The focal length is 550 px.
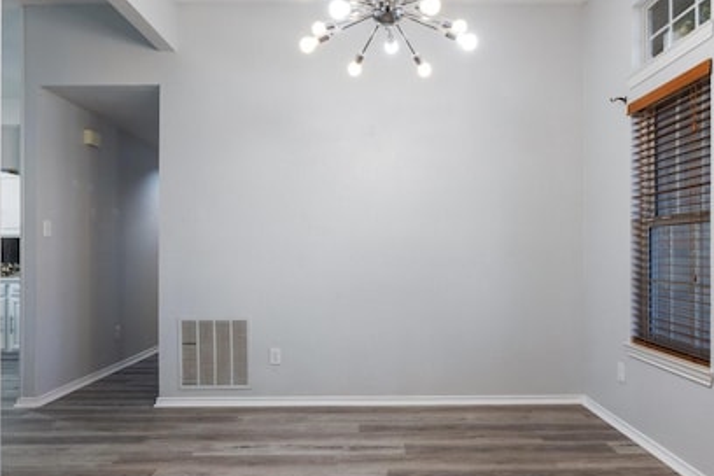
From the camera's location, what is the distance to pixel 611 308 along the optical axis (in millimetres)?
3812

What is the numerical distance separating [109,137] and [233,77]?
1.96m

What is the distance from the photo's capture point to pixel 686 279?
9.90 feet

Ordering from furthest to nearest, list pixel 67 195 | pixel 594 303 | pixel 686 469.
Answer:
pixel 67 195 > pixel 594 303 > pixel 686 469

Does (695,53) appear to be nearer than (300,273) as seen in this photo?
Yes

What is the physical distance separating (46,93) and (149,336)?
3073 millimetres

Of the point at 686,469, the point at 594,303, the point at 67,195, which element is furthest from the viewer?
the point at 67,195

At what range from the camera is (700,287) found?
2.86 m

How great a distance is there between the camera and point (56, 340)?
464 centimetres

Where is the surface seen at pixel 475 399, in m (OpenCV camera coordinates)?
(0.94, 1.29, 4.26)

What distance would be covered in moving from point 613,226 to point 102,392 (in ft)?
14.2

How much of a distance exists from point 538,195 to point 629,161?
831mm

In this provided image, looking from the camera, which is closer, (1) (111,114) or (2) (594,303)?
(2) (594,303)

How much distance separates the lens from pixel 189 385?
4331 mm

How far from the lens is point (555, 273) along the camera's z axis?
4.28 m

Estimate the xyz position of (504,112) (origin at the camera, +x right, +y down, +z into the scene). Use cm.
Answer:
(117, -98, 432)

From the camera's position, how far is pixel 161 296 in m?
4.36

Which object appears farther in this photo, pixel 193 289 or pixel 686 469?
pixel 193 289

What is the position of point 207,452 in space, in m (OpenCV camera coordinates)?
(-0.90, 1.30, 3.29)

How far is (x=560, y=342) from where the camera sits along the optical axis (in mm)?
4271

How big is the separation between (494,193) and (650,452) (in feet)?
6.91

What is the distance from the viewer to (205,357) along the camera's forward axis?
170 inches

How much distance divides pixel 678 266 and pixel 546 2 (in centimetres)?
236
